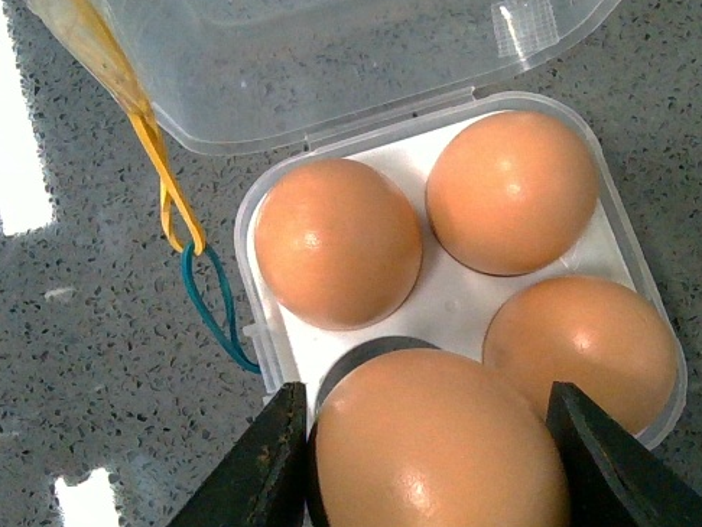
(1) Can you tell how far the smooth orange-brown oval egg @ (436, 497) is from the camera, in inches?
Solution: From the viewpoint of this photo, the smooth orange-brown oval egg @ (436, 497) is 3.0 in away.
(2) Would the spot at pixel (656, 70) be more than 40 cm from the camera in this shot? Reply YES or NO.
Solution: NO
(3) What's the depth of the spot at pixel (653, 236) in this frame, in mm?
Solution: Looking through the camera, the spot at pixel (653, 236) is about 186 mm away.
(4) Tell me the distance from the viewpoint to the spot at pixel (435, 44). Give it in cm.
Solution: The spot at pixel (435, 44) lies at roughly 20.8 cm from the camera.
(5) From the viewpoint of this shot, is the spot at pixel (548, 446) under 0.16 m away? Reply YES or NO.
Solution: YES
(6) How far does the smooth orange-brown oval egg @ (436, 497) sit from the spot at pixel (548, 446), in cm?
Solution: The real-world distance between the spot at pixel (548, 446) and the smooth orange-brown oval egg @ (436, 497) is approximately 1.9 cm.
